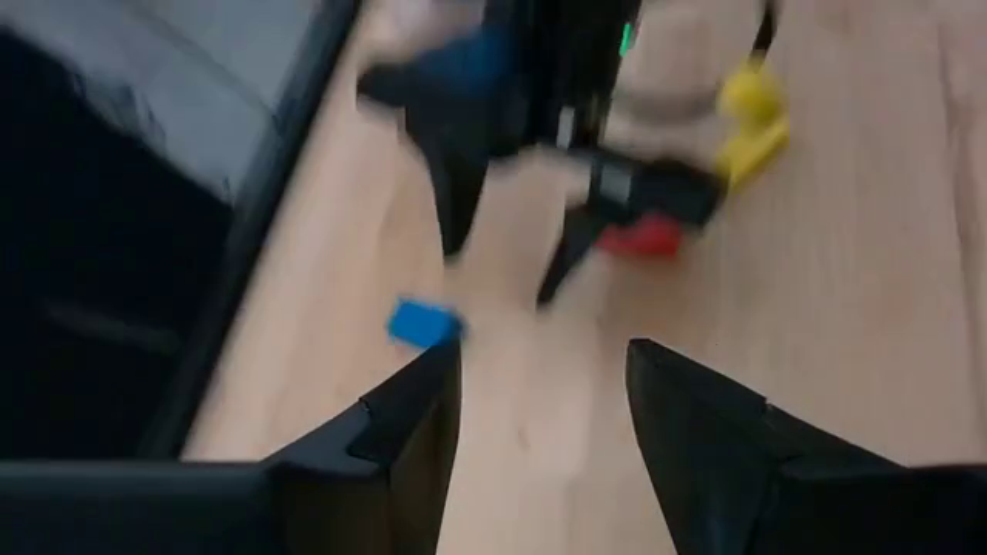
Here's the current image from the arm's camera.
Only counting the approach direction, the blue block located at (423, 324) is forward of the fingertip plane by 21 cm.
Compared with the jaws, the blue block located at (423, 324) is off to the left.
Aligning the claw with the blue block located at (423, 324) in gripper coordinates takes 6 cm to the left and 9 cm down.
